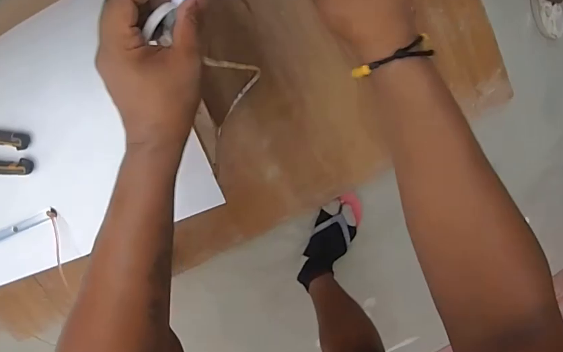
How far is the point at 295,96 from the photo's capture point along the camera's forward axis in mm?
826

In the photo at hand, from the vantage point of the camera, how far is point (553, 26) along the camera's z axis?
912 mm

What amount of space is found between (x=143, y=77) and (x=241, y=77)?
0.562 metres

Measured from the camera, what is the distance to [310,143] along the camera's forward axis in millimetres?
864

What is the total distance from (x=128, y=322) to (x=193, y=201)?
0.802ft

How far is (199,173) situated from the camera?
496mm

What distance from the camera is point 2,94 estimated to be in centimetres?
43.5

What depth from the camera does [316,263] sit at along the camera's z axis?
98.6 cm

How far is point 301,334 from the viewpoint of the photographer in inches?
45.07

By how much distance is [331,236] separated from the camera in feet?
3.279

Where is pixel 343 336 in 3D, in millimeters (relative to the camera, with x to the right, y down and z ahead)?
(127, 310, 760)

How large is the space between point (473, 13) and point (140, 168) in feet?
2.707

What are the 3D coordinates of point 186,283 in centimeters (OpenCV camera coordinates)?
(-22.0, 25.4, 93.9)

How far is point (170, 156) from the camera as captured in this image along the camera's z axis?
303mm

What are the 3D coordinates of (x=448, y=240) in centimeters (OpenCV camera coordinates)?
(11.8, 4.5, 27.2)
